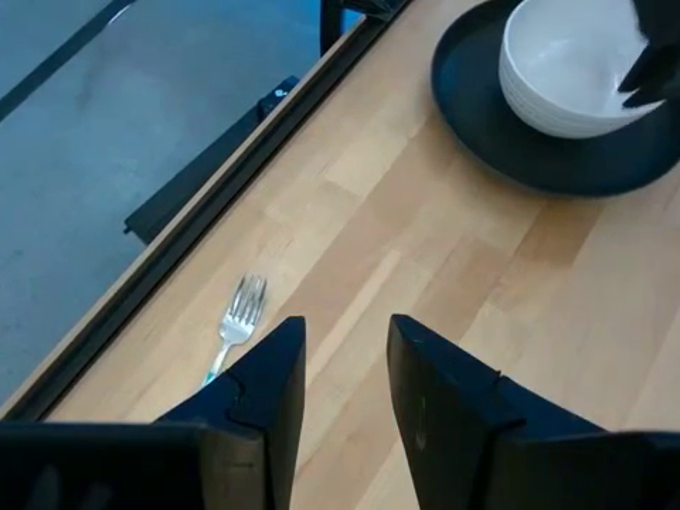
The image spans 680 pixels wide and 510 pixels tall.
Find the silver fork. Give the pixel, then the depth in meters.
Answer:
(237, 315), 0.391 meters

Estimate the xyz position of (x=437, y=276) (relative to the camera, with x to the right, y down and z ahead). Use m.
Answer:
(0.086, 0.020, 0.418)

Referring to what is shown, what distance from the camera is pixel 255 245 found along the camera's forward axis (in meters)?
0.419

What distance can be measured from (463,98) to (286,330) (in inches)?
17.34

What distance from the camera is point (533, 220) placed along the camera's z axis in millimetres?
444

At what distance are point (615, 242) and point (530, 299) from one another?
4.04 inches

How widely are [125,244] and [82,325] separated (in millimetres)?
969

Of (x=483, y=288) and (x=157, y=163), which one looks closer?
(x=483, y=288)

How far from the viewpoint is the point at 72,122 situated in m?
1.393

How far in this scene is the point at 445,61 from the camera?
483mm

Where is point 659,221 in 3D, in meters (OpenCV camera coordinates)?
(0.297, -0.031, 0.450)

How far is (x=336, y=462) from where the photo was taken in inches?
13.95

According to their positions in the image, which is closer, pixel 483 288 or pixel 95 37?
pixel 483 288

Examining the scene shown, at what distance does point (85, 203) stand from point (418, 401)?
144.1 cm

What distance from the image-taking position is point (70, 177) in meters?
1.321

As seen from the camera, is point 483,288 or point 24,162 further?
point 24,162

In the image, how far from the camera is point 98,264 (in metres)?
1.225

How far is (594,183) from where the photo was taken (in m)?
0.437
